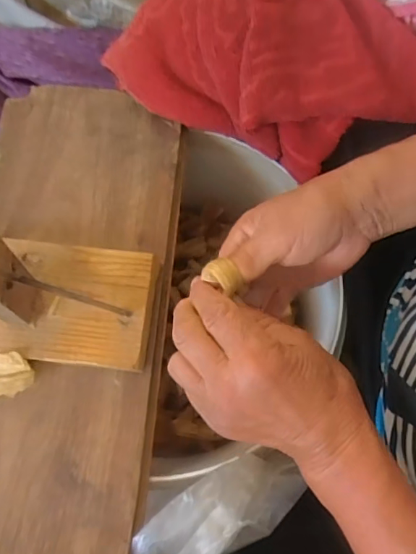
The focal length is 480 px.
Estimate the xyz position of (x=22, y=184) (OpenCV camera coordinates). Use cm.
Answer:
(-15.2, -7.6, 41.6)

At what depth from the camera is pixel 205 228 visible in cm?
55.9

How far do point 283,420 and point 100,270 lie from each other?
180 mm

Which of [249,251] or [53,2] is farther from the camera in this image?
[53,2]

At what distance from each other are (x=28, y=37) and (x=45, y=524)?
60.7 centimetres

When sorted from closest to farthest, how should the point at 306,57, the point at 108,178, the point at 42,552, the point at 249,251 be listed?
the point at 249,251 → the point at 42,552 → the point at 306,57 → the point at 108,178

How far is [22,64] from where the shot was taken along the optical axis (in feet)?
2.219

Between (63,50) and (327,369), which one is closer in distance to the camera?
(327,369)

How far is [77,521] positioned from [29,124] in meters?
0.323

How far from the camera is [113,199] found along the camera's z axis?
41.5 cm

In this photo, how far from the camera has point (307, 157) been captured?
1.299 feet

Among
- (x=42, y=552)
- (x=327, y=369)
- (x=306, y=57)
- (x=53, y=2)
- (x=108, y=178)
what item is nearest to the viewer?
(x=327, y=369)

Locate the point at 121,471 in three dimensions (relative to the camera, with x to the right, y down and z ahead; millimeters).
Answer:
(-60, 139, 349)

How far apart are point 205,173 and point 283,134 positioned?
13.4 cm

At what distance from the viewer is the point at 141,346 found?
0.358 meters

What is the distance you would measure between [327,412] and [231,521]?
0.336 feet

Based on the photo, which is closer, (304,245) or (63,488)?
(304,245)

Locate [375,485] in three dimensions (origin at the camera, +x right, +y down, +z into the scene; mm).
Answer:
(94, 116, 262)

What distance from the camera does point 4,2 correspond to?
26.12 inches

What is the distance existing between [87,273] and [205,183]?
202mm

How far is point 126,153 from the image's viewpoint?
0.427 m

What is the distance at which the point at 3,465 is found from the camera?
359 mm

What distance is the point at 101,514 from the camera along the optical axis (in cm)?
34.2
